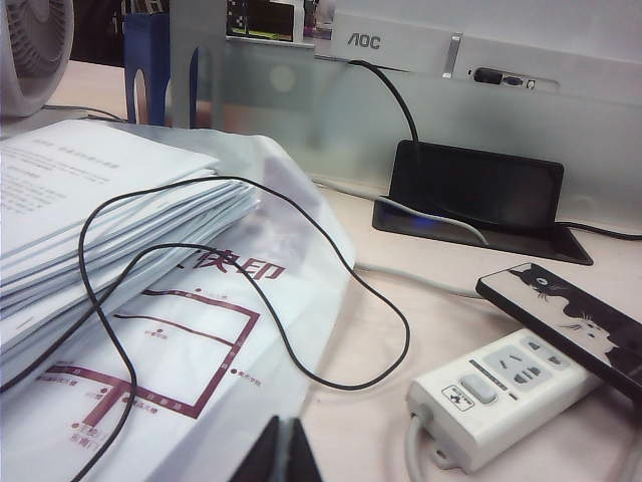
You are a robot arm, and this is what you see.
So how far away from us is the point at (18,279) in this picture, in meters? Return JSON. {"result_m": 0.266}
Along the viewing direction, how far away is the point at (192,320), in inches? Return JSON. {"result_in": 12.7}
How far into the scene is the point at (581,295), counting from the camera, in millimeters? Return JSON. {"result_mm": 382}
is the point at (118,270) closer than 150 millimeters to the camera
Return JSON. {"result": false}
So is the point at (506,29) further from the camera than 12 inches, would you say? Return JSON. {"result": true}
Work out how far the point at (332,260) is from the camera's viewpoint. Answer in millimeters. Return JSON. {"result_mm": 401}
